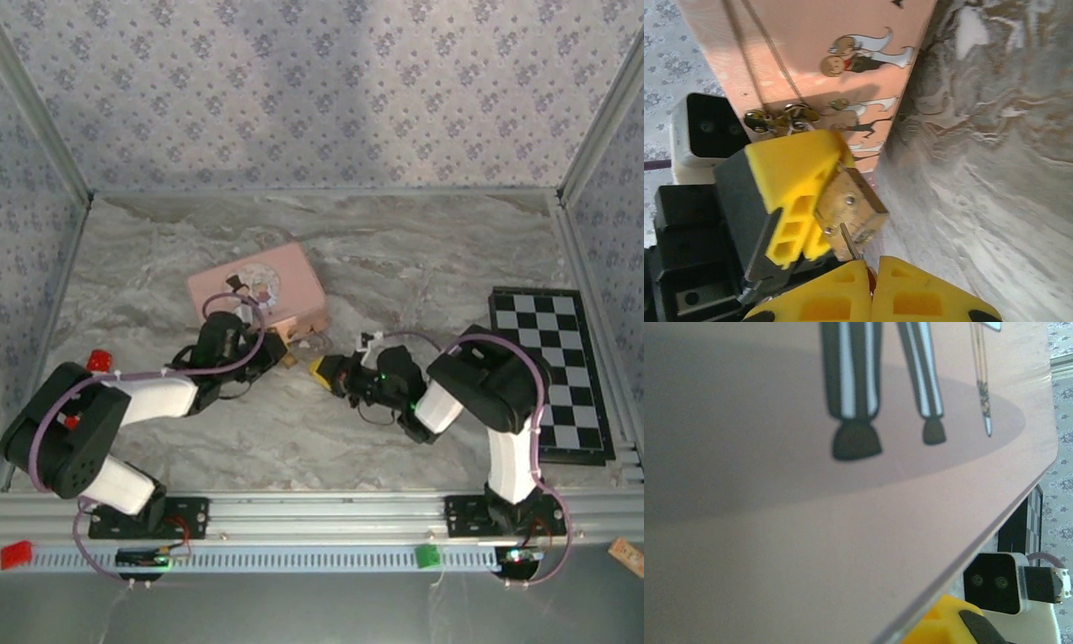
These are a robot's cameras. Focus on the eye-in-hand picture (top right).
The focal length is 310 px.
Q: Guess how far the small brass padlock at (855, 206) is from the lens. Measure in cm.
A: 12.7 cm
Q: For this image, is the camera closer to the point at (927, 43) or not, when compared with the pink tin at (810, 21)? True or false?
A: false
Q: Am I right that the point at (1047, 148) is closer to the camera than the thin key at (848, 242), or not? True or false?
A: true
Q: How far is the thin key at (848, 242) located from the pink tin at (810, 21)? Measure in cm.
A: 8.3 cm
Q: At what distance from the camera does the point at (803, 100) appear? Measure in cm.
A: 14.9 cm
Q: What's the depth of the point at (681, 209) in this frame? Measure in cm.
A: 15.8 cm
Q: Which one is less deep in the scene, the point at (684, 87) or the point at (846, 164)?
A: the point at (846, 164)
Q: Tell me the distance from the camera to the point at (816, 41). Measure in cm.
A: 12.0 cm
